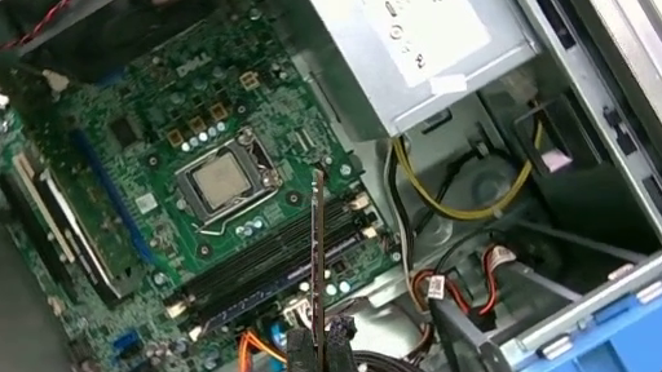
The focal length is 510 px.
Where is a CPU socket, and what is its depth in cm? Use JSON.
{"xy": [233, 176], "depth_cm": 36.8}
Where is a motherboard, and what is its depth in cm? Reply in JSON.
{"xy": [148, 189], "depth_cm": 37.4}
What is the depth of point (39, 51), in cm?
23.8
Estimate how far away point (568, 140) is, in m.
0.233
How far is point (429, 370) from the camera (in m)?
0.326
